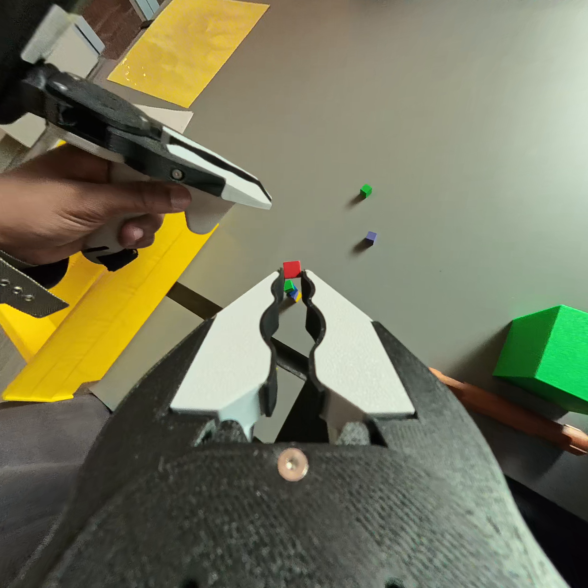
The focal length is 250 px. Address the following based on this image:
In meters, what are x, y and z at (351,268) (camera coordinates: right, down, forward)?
(0.069, -0.030, 0.294)

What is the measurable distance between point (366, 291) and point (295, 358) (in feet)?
0.364

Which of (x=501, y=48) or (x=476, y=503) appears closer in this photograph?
(x=476, y=503)

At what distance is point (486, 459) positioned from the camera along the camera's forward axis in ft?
0.179

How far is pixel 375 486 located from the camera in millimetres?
47

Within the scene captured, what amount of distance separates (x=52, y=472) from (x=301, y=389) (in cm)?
23.7

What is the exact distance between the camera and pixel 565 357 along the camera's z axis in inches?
6.92

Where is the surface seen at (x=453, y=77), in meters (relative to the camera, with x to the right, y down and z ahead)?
(0.216, -0.293, 0.334)

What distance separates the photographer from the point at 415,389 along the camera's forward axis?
6.9 cm

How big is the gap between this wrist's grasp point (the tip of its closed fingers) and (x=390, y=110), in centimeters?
33.5

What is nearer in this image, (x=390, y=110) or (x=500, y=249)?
(x=500, y=249)

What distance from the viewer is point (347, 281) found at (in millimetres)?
290

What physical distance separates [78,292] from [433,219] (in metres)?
0.507

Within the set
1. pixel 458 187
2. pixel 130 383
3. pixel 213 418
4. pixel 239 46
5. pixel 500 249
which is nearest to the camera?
pixel 213 418

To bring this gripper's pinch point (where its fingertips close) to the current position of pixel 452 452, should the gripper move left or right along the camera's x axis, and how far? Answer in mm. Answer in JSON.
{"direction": "right", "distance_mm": 36}

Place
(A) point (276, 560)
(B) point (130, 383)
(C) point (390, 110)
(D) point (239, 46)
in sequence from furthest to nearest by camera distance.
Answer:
1. (D) point (239, 46)
2. (C) point (390, 110)
3. (B) point (130, 383)
4. (A) point (276, 560)

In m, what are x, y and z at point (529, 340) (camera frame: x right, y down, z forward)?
(0.194, 0.038, 0.203)

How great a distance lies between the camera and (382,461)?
5.0cm

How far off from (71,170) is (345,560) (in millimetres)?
224

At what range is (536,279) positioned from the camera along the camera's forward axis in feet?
0.806

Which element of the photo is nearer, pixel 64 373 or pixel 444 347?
pixel 444 347

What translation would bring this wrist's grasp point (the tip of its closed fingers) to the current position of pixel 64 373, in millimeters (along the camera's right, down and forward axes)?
(-254, 102, 120)

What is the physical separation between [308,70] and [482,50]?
9.65 inches

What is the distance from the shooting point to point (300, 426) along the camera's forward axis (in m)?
0.258

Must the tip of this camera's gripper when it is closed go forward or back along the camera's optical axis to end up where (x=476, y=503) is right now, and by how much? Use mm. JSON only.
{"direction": "back", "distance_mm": 105}

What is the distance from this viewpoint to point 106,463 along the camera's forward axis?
5.3cm

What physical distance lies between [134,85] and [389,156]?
0.545m
